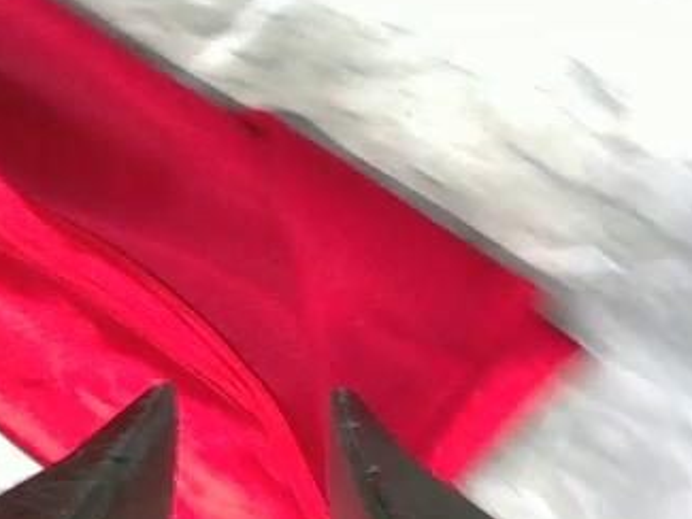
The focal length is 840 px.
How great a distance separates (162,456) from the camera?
136mm

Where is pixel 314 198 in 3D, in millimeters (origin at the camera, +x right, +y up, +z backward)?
(-7, 13, -188)

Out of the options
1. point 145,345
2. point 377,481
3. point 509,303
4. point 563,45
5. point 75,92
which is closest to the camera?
point 377,481

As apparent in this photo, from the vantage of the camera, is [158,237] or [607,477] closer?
[607,477]

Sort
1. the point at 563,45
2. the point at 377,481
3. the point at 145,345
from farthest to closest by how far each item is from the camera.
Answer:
the point at 145,345, the point at 563,45, the point at 377,481

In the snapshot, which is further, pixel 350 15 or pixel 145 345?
pixel 145 345

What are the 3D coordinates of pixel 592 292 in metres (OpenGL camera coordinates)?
(0.050, -0.007, -0.175)

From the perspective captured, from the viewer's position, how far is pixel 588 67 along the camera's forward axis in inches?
6.15

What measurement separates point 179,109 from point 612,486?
0.132 meters

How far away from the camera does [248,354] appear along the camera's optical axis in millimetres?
217

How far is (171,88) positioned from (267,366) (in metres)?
0.074

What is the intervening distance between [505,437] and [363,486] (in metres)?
0.109

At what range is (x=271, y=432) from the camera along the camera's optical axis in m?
0.226

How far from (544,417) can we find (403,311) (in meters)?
0.041

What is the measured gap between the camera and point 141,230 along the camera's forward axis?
217 millimetres

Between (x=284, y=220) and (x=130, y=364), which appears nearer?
(x=284, y=220)

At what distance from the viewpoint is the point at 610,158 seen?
16.1cm

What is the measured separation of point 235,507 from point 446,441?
8.2cm

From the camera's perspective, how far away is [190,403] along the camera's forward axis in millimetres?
236

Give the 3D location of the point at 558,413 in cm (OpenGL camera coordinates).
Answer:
(4.8, -3.5, -19.1)

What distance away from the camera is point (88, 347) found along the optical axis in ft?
0.799

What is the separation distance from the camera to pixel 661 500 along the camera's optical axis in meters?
0.189
